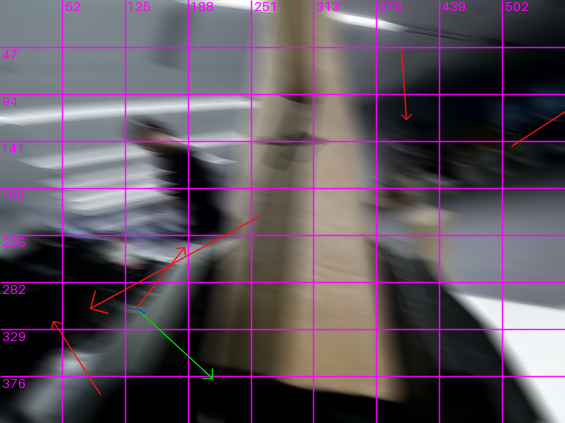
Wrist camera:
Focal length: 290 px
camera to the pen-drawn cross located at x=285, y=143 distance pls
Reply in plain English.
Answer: 9.9 centimetres or so.
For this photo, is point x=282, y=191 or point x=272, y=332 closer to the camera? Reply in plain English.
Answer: Point x=272, y=332 sits closer.
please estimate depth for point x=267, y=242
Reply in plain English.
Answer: Around 7.9 centimetres.
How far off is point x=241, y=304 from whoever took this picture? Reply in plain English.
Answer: It's 7.0 centimetres away.
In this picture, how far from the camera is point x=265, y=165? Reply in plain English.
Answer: 9.6 centimetres, roughly.
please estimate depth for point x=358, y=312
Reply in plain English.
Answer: Around 6.5 centimetres.
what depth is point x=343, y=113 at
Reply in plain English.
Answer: 10.4 centimetres from the camera.
